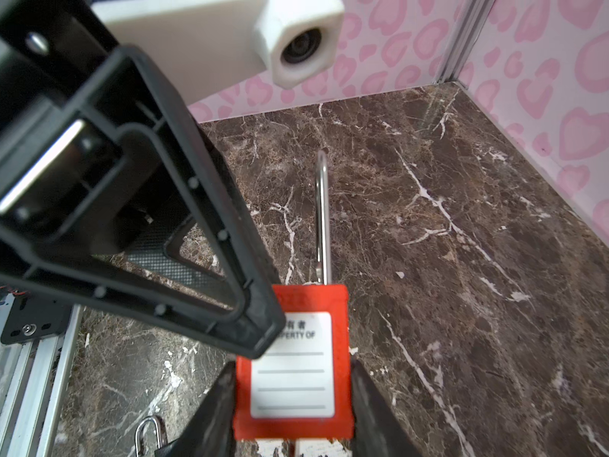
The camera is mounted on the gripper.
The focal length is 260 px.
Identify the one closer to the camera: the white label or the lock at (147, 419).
white label
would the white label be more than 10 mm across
Yep
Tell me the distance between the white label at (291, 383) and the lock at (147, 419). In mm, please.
274
